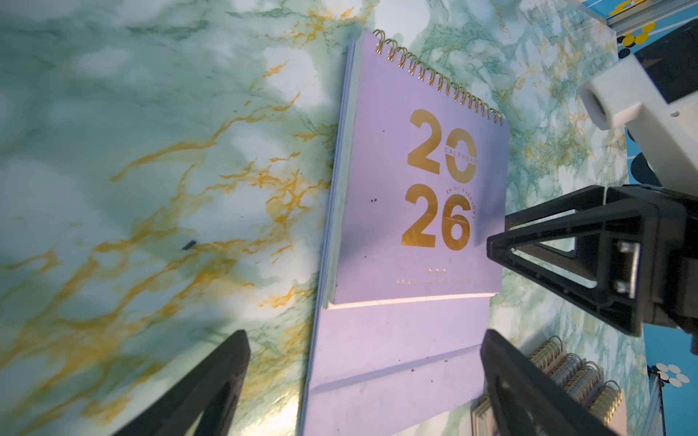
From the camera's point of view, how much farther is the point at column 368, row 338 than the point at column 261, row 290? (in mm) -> It's 30 mm farther away.
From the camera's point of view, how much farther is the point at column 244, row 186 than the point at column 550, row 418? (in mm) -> It's 49 mm farther away.
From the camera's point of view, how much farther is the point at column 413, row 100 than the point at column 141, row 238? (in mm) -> It's 63 mm farther away.
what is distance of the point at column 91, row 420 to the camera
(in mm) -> 84 mm.
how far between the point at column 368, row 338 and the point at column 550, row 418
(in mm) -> approx 95 mm
